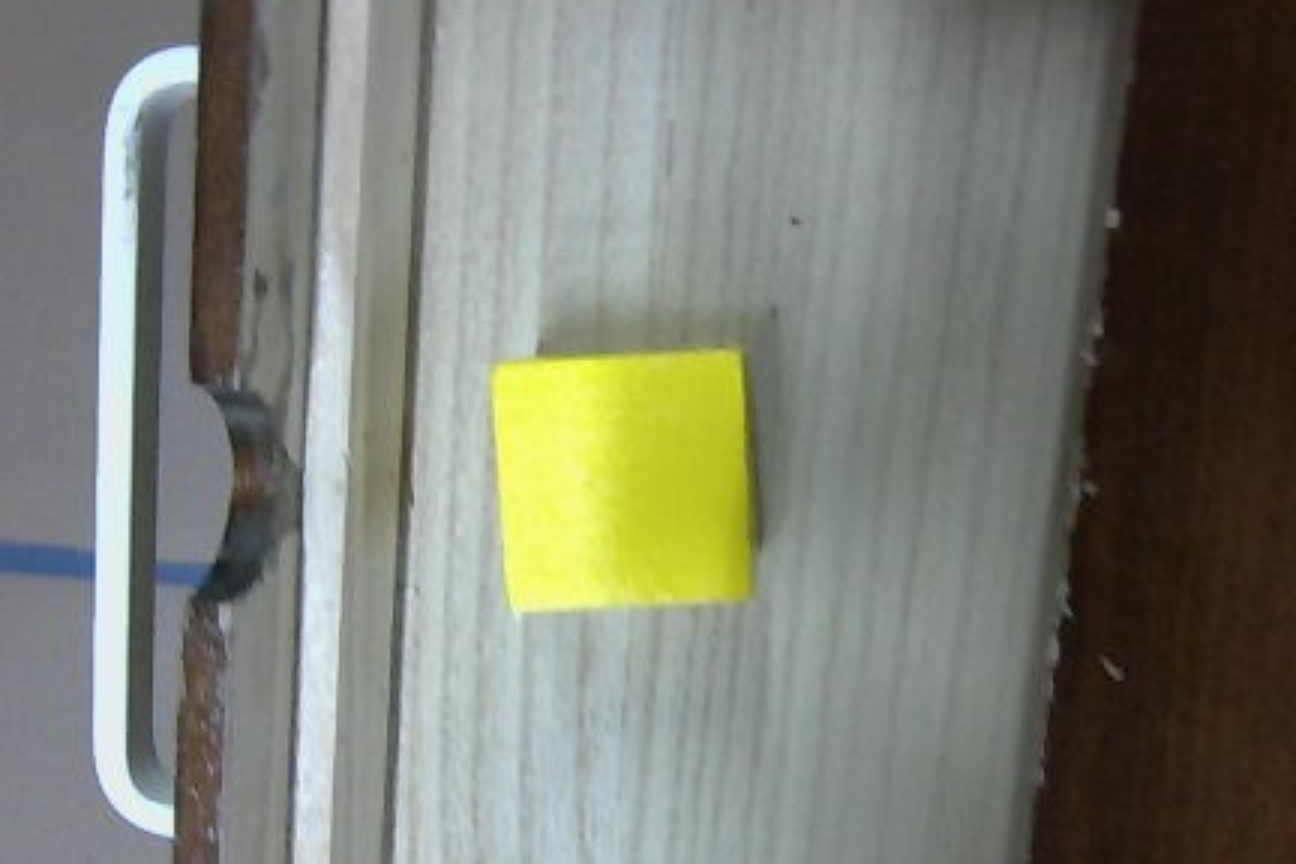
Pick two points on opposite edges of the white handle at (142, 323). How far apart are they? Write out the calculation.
Physical size ≈ 15.8 cm
Endpoints: (127, 819), (151, 54)
Size in the image = √((151 − 127)² + (819 − 54)²) = 765 px
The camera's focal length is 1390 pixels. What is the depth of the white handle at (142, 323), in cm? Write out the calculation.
Depth = focal length × physical size / size in the image = 1390 × 15.8 / 765 = 28.7 cm
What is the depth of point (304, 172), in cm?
26.7
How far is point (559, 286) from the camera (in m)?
0.315
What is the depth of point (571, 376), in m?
0.270
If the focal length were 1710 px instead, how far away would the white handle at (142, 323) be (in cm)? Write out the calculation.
Depth = focal length × physical size / size in the image = 1710 × 15.8 / 765 = 35.3 cm
